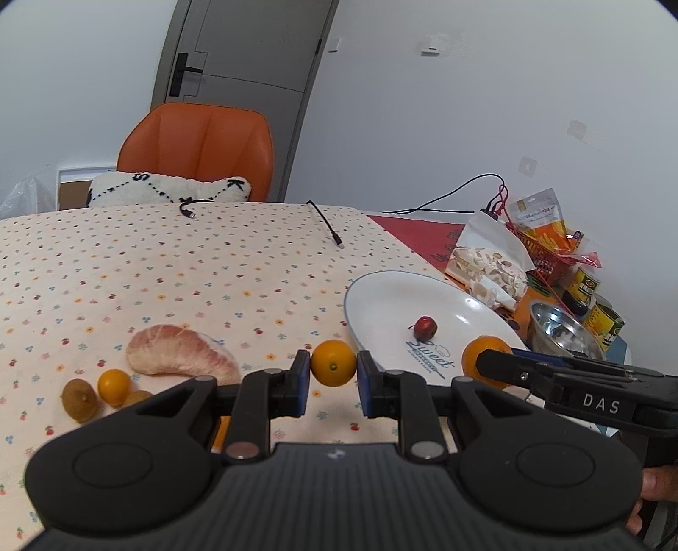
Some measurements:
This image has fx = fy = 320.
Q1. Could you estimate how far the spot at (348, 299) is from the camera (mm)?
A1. Seen from the camera, the spot at (348, 299) lies at a depth of 280 mm.

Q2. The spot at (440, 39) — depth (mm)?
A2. The spot at (440, 39) sits 880 mm from the camera.

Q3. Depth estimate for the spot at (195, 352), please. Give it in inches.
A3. The depth of the spot at (195, 352) is 8.1 in.

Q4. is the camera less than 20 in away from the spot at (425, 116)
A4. No

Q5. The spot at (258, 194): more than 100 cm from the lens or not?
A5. No

